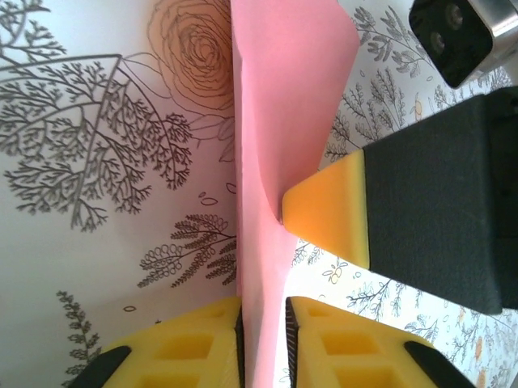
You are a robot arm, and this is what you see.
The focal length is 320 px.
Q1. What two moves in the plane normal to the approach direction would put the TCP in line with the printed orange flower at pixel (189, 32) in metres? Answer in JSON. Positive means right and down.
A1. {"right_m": -0.025, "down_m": -0.075}

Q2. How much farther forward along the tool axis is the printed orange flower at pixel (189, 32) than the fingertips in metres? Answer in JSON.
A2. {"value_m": 0.043}

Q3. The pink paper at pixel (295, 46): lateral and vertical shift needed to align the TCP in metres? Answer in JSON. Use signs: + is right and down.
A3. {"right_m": 0.012, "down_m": -0.070}

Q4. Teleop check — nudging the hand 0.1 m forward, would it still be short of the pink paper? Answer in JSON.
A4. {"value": false}

